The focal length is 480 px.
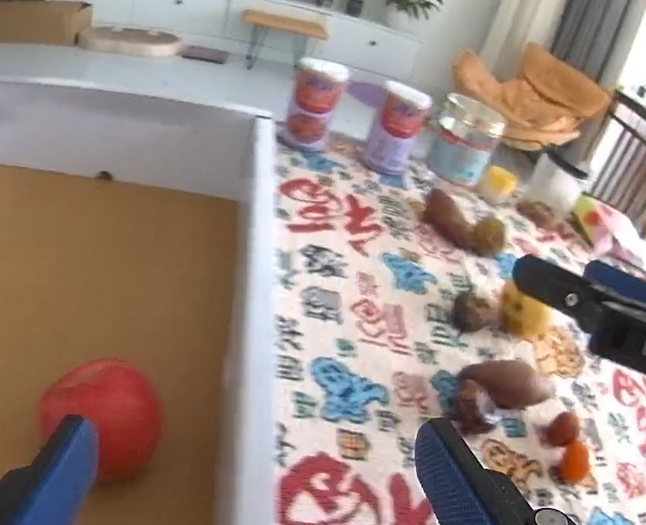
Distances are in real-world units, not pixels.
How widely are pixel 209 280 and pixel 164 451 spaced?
0.527ft

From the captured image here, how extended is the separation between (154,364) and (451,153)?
513mm

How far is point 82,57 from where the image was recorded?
2186 mm

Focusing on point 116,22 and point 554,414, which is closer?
point 554,414

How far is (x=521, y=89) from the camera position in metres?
2.337

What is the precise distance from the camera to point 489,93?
223.5 centimetres

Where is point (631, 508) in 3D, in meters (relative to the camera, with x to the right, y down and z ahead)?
(0.301, 0.217, 0.334)

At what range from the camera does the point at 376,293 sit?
451 millimetres

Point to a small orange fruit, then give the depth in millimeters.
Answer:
(574, 461), 332 millimeters

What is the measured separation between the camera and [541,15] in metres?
2.461

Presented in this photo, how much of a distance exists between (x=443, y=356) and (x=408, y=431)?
9.7 centimetres

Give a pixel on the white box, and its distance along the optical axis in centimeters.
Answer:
[259,277], 26.3 centimeters

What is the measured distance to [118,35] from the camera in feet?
7.813

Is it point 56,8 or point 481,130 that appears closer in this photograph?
point 481,130

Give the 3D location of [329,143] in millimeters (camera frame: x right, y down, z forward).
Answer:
(13, -176, 695)

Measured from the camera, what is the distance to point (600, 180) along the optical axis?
7.724 feet

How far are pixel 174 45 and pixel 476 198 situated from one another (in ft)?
7.545

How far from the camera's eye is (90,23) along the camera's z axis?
7.908 feet

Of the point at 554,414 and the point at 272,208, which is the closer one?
the point at 272,208
